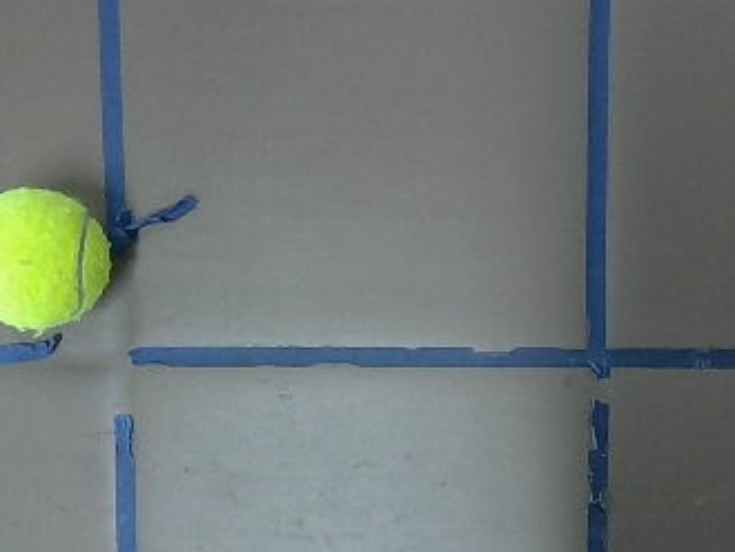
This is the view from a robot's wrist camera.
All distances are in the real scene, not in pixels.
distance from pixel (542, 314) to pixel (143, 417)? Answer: around 0.209 m
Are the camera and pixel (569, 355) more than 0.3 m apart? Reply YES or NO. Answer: YES
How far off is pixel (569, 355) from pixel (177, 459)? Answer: around 0.206 m
